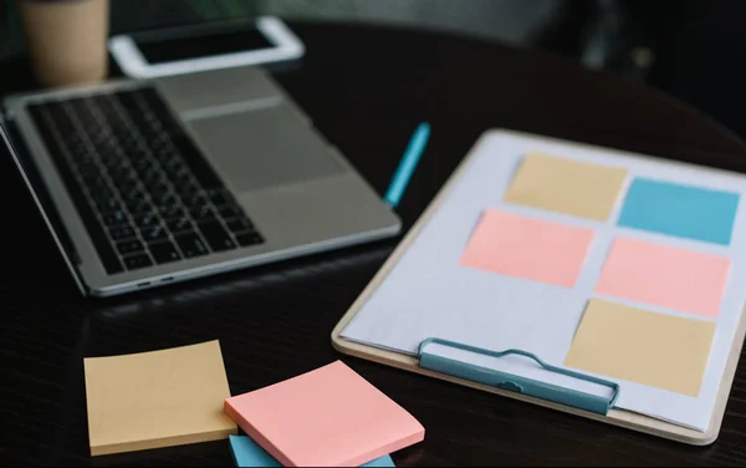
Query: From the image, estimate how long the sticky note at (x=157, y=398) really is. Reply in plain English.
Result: It comes to about 7.8 cm.
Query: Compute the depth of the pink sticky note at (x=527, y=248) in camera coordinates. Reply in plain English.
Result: Its depth is about 93.7 cm.
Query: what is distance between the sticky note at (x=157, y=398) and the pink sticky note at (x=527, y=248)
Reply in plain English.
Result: approx 26.6 cm
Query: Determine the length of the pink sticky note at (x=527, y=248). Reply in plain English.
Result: 7.4 cm end to end.
